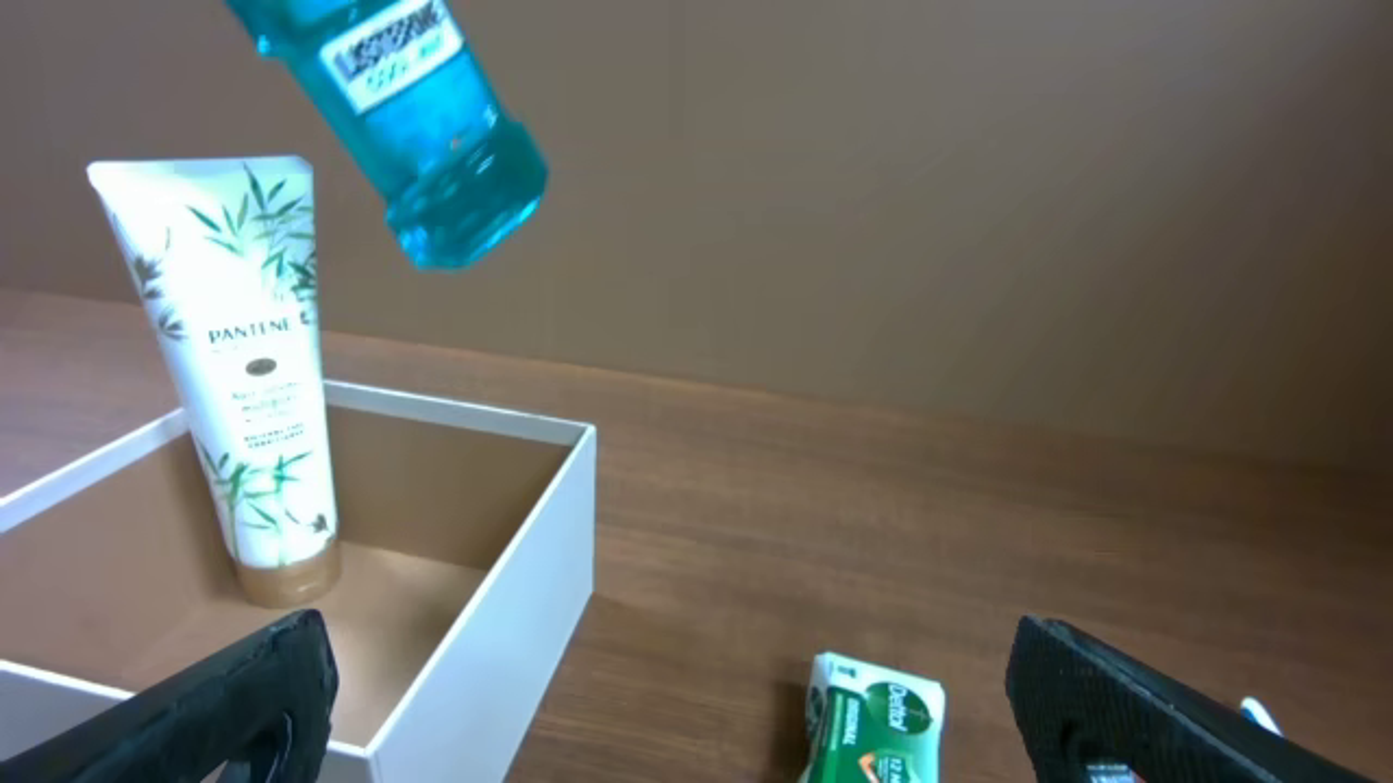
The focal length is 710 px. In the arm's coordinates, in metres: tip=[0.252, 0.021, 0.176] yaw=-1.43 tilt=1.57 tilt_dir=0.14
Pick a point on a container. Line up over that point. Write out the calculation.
Container: at (403, 109)
Spot straight below the gripper: below the image
Gap right in the image ≈ -0.116 m
Gap up in the image ≈ 0.217 m
Image right, in the arm's axes = (cos(yaw), sin(yaw)) = (cos(-1.43), sin(-1.43)) = (0.140, -0.990)
Image up, in the arm's axes = (-sin(yaw), cos(yaw)) = (0.990, 0.140)
Move = gap right × image right + gap up × image up = -0.116 × (0.140, -0.990) + 0.217 × (0.990, 0.140) = (0.199, 0.145) m
Goal = tip + move = (0.252, 0.021) + (0.199, 0.145) = (0.451, 0.166) m
Distance to move = √(0.199² + 0.145²) = 0.246 m
Lined up before moving (within 0.02 m)? 0.246 ≥ 0.02, so no
